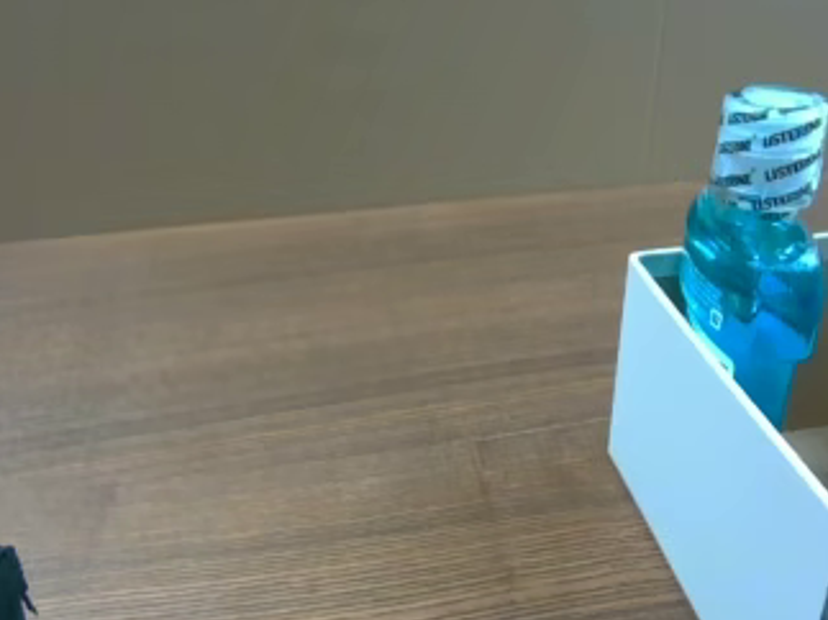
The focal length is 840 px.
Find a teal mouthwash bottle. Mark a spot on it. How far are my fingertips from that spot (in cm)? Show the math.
Where the fingertips would meet: pixel (420, 589), depth ≈ 9.5 cm
Teal mouthwash bottle: pixel (749, 275), depth ≈ 25.6 cm
Ahead = object depth − fingertip depth = 25.6 − 9.5 = 16.1 cm
Right of the fingertips ≈ 10.0 cm
Down from the fingertips ≈ -4.0 cm
Distance = √(ahead² + right² + down²) = √(16.1² + 10.0² + (-4.0)²) = 19.4 cm
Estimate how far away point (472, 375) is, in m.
0.431
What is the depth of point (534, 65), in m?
0.586
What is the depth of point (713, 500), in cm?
26.8
